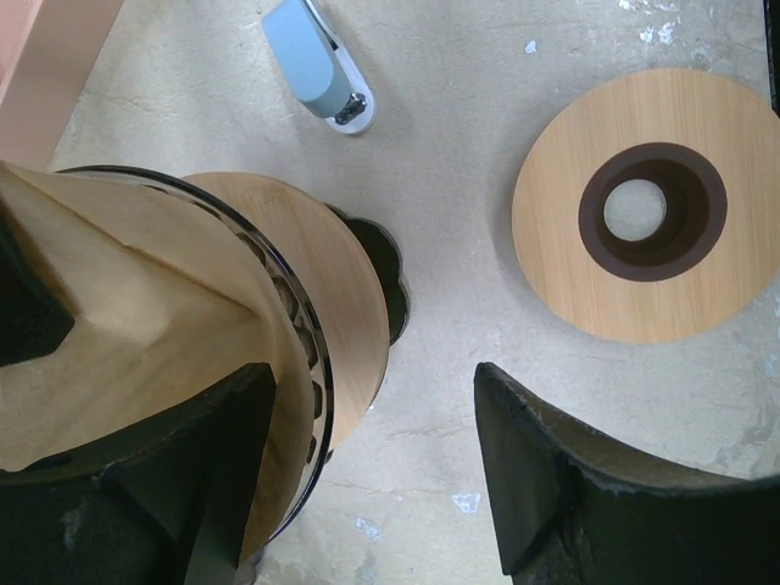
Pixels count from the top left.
Q1. How do the brown paper coffee filter at pixel (174,305) and the dark bore at pixel (689,182) compare, which is closer to the camera? Answer in a sentence.
A1. The nearer one is the brown paper coffee filter.

Q2. Is the dark bore at pixel (689,182) small enough across to fit a 5 inches opening? Yes or no?
A2. yes

